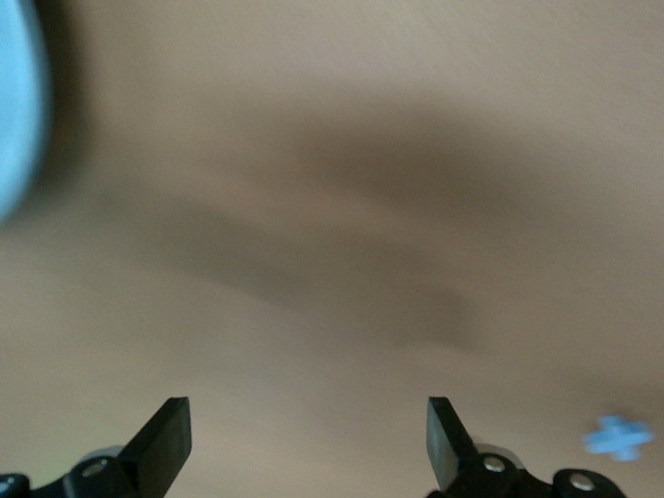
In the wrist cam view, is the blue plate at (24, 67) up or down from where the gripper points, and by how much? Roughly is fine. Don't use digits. Up by thirteen centimetres
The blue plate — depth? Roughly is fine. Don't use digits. Fifteen centimetres
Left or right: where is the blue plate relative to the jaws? Left
